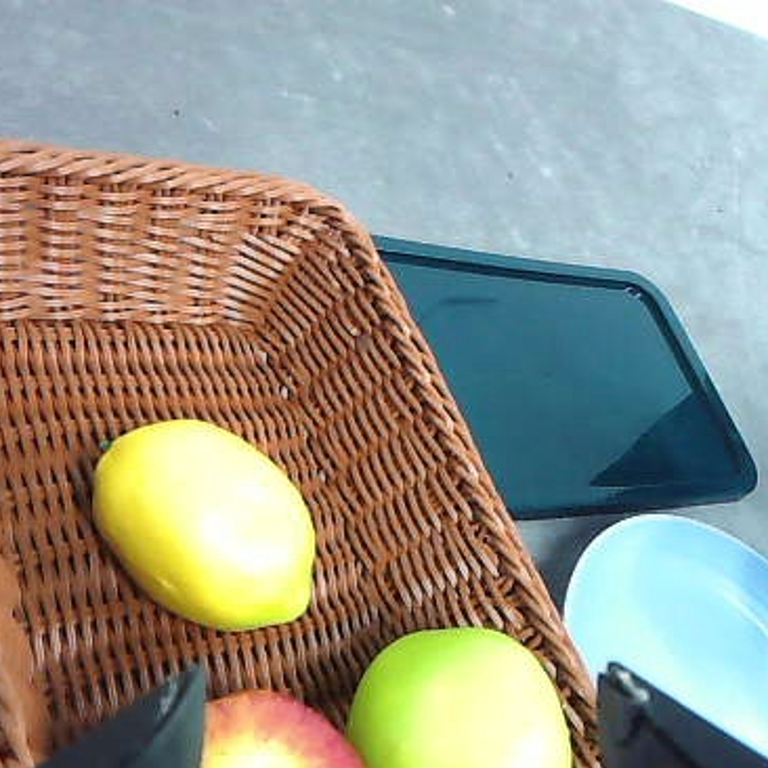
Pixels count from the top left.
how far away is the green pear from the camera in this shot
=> 26.2cm
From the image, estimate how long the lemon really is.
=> 8.1cm
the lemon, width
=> 5.6cm
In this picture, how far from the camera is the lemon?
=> 28.5cm
